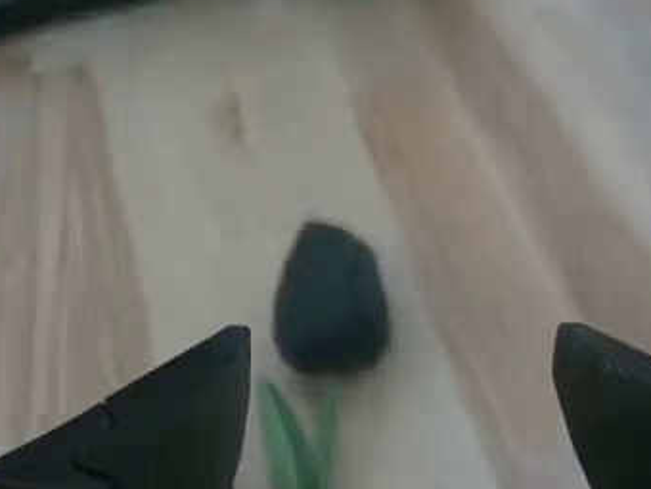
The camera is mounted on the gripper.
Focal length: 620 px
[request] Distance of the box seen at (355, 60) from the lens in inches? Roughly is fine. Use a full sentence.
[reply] I don't see any box in this image.
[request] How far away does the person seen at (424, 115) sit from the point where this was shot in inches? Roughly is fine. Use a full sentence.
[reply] I'd need a view that shows the person, and this one doesn't.
